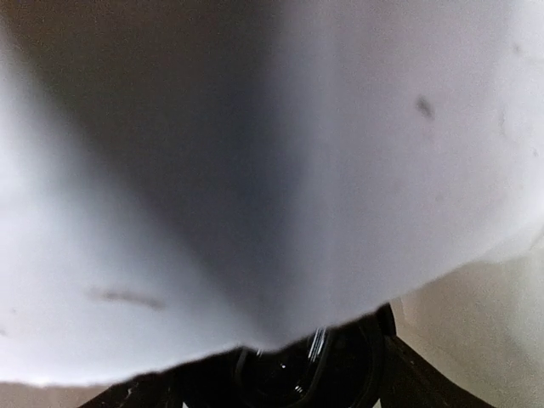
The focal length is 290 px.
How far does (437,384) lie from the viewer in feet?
0.192
